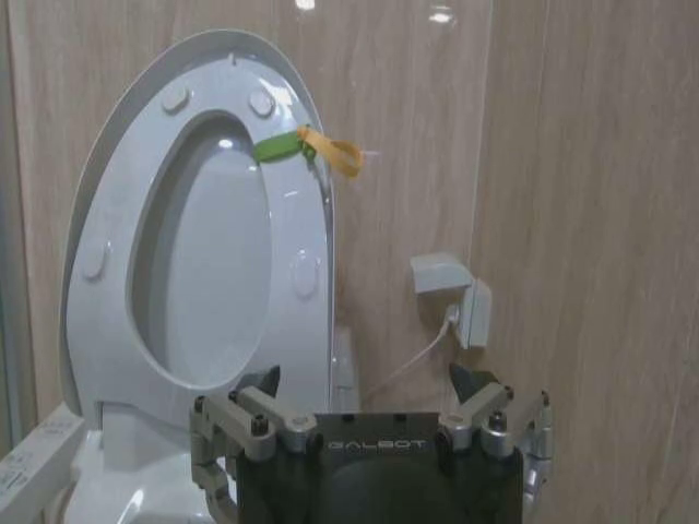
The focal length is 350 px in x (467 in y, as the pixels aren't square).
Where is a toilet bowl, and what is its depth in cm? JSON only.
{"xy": [200, 270], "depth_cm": 55.5}
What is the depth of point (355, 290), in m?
0.85
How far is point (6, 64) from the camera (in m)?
0.79
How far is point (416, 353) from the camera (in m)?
0.86
